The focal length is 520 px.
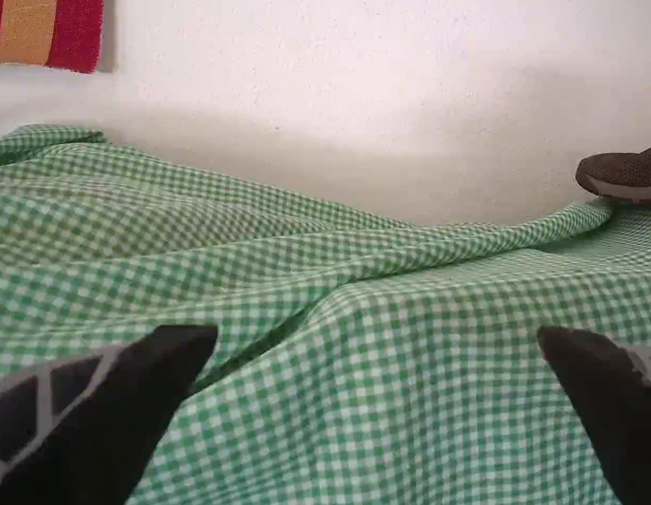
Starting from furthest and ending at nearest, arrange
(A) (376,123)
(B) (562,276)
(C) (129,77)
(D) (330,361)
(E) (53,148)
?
(A) (376,123) → (C) (129,77) → (E) (53,148) → (B) (562,276) → (D) (330,361)

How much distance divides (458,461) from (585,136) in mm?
490

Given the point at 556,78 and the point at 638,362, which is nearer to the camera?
the point at 638,362

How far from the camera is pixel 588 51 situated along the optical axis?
1.794 feet

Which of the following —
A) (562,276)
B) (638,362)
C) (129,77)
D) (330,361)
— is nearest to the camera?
(638,362)

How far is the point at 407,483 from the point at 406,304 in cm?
6.9

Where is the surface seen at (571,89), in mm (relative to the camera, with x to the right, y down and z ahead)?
(285, -187, 551)

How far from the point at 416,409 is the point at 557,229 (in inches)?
8.94

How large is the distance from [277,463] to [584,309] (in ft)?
0.452

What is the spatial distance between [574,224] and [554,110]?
0.754 ft

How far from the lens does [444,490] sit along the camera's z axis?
0.683 ft

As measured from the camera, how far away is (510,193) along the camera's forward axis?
0.559m

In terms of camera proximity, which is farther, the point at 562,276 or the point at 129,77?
the point at 129,77

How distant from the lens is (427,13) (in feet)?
1.663

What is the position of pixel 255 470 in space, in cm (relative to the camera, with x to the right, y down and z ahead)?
(-2.6, 7.9, 18.9)

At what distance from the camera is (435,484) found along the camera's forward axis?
206mm

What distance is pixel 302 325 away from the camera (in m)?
0.196

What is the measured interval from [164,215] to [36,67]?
30.0 cm

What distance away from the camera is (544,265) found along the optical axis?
0.781 ft

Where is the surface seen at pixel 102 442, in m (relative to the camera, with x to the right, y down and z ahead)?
(-0.036, 0.031, 0.084)

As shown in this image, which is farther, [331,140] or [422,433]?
[331,140]

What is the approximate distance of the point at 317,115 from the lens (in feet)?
1.661

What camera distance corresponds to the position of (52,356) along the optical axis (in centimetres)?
17.2
